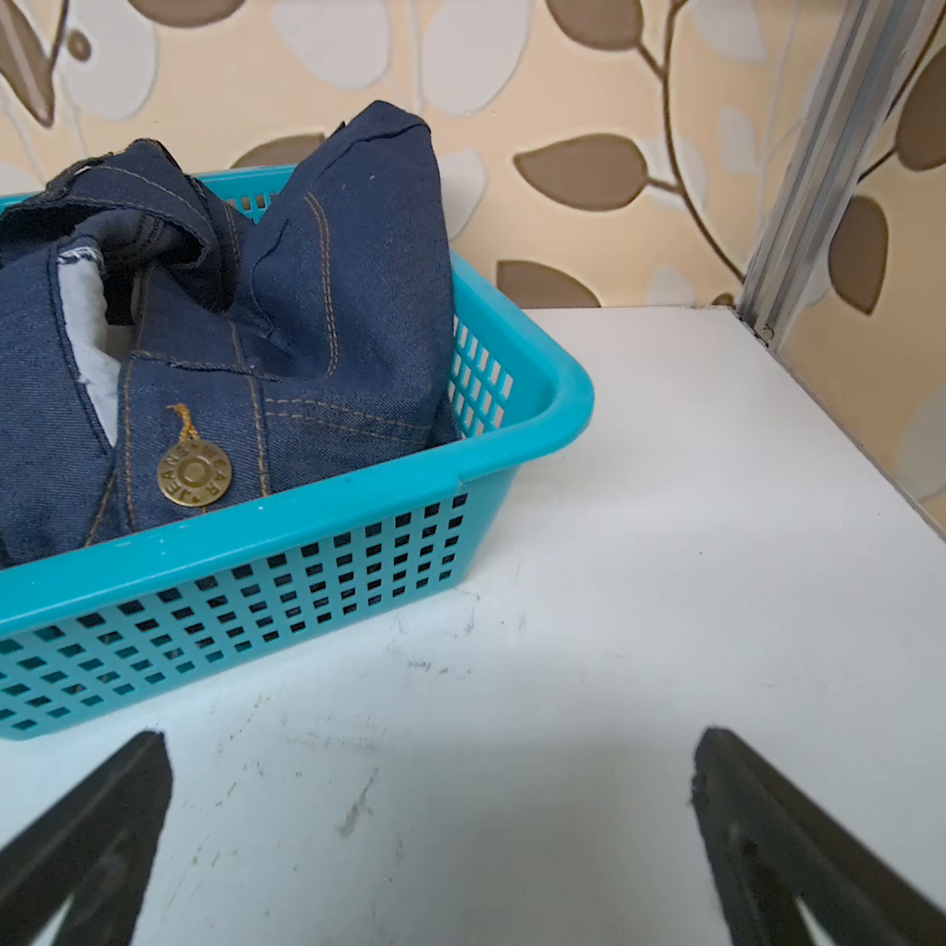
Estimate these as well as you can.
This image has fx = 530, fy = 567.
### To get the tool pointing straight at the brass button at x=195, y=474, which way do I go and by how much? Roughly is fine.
0.07 m left and 0.01 m up to line up with the brass button at x=195, y=474.

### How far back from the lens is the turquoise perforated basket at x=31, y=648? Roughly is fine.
Looks like 0.15 m.

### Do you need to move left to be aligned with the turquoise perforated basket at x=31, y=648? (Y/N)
Y.

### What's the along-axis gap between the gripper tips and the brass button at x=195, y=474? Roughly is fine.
The brass button at x=195, y=474 is 0.08 m ahead.

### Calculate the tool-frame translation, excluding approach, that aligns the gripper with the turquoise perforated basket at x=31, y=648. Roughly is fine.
The in-plane displacement from the gripper axis to the turquoise perforated basket at x=31, y=648 amounts to 0.11 m left and 0.02 m down.

